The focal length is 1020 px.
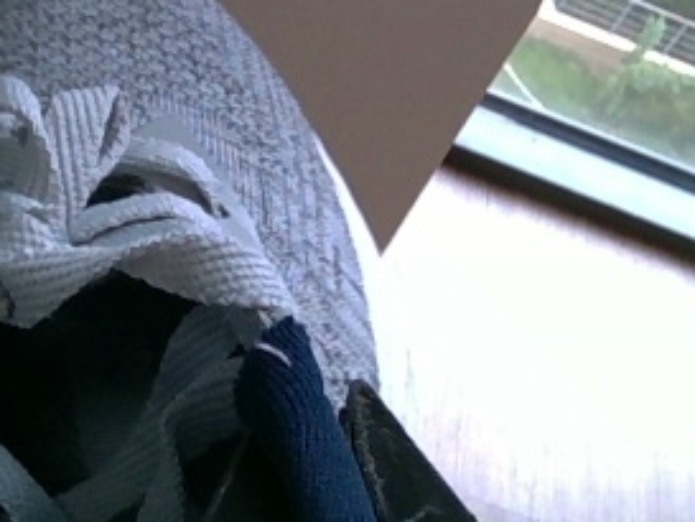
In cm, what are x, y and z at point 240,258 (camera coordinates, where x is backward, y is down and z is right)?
(-10.2, 0.0, -1.1)

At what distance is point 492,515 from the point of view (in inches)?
32.60

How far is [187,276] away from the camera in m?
0.102

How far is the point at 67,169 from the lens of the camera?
0.374ft

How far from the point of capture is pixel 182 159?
0.129 m

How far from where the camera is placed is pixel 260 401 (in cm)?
8.3

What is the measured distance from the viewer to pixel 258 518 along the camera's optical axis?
7.6 cm

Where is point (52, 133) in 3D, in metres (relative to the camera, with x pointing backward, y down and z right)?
(-0.118, -0.015, -0.035)

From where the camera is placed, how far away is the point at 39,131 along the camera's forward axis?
0.117m

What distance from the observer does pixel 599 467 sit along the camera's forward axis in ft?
2.932

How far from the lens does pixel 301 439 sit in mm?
80
